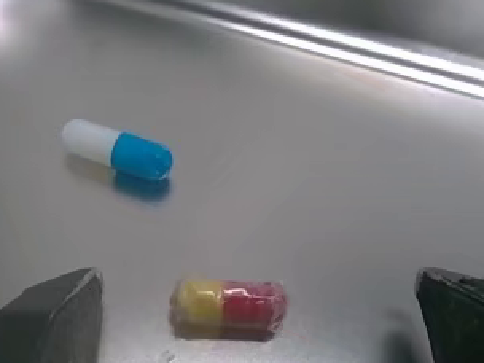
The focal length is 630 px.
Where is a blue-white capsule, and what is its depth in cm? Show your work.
Location: (131, 155)
Opposite edges: (62, 131), (170, 168)
Size in pixels = √((170 - 62)² + (168 - 131)²) = 114 px
True size ≈ 2.3 cm
Depth = focal length · true size / size in pixels = 630 · 2.3 / 114 = 12.7 cm
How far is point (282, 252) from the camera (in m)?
0.11
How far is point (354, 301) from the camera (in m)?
0.11
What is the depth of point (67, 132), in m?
0.12
